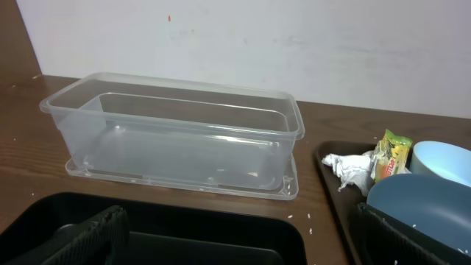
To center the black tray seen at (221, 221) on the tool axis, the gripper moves 1.5 centimetres left and 12.0 centimetres down.
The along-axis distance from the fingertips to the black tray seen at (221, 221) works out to 11.2 centimetres.
